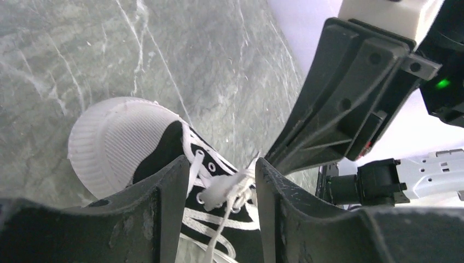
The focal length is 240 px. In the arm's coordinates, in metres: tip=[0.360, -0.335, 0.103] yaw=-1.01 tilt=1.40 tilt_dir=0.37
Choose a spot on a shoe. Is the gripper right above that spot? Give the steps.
Shoe: at (129, 137)
Going straight down, the gripper lands at: (143, 182)
Offset right in the picture ≈ -0.038 m
Offset up in the picture ≈ 0.019 m
Picture right, in the arm's axes = (cos(yaw), sin(yaw)) = (cos(-1.01), sin(-1.01)) = (0.532, -0.847)
Picture up, in the arm's axes = (-sin(yaw), cos(yaw)) = (0.847, 0.532)
Move = offset right × picture right + offset up × picture up = -0.038 × (0.532, -0.847) + 0.019 × (0.847, 0.532) = (-0.004, 0.042) m
Goal = tip + move = (0.360, -0.335) + (-0.004, 0.042) = (0.356, -0.293) m
Distance to move = √((-0.004)² + 0.042²) = 0.042 m
Lined up (within 0.02 m)? 0.042 ≥ 0.02, so no
